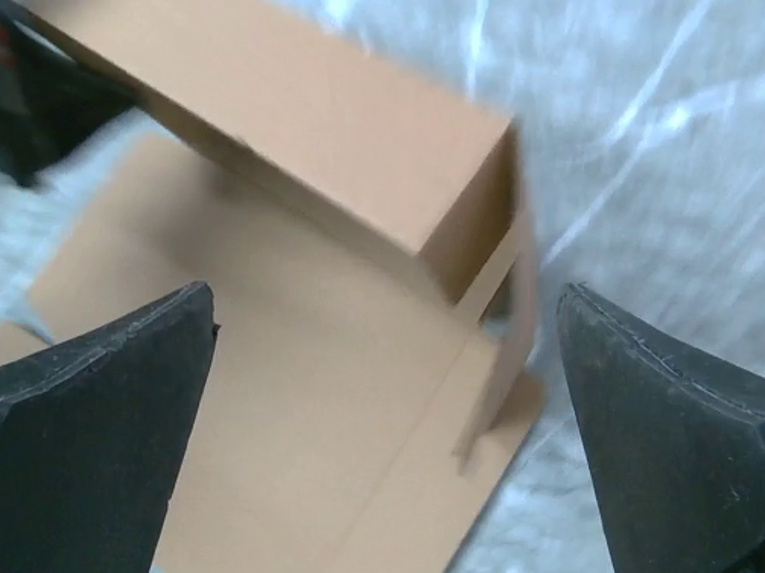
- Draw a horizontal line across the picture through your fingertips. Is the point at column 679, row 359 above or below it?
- below
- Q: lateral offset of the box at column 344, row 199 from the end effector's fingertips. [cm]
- left by 1.9cm
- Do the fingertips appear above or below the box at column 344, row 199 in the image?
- below
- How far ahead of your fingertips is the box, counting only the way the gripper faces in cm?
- 7.3cm
